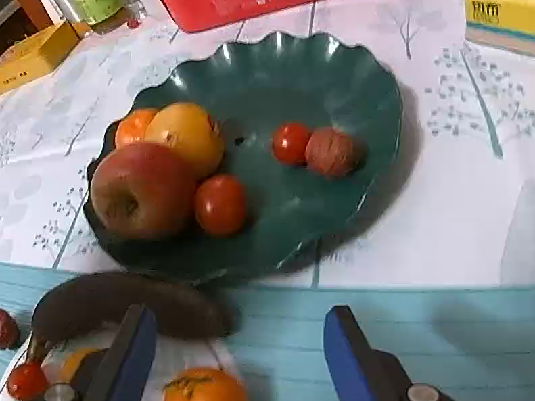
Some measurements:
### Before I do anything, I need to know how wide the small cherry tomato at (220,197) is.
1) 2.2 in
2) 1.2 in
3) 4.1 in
2

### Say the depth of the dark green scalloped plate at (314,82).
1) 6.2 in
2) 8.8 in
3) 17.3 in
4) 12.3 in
4

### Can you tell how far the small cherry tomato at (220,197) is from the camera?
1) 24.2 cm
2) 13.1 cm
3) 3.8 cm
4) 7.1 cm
1

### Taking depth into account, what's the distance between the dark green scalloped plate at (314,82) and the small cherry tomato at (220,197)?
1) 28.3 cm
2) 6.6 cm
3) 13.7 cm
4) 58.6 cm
3

